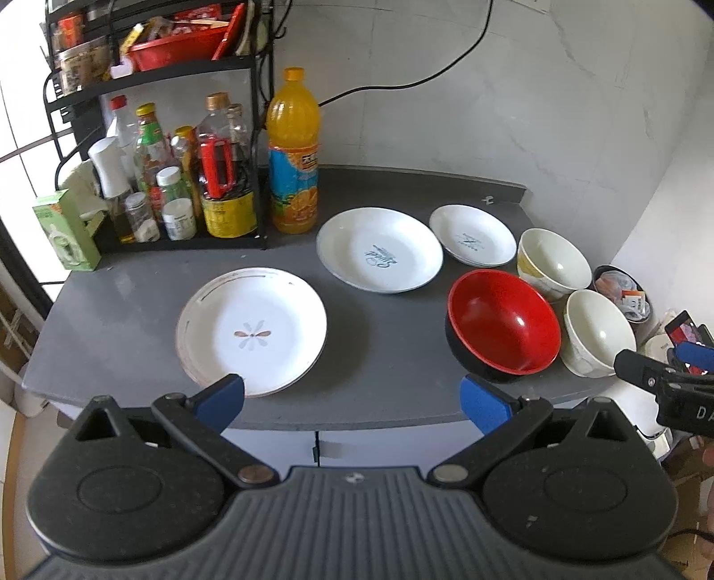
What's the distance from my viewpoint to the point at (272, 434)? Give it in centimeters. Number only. 42.8
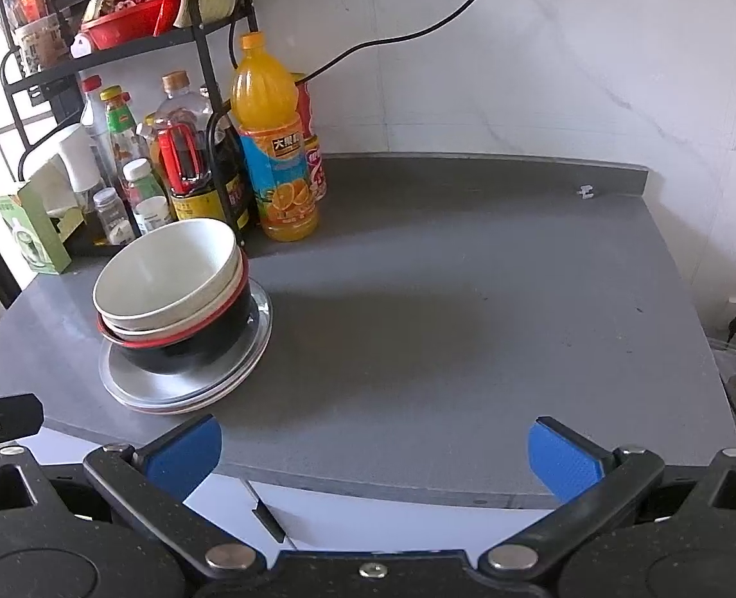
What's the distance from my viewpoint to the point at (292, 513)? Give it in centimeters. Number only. 51.2
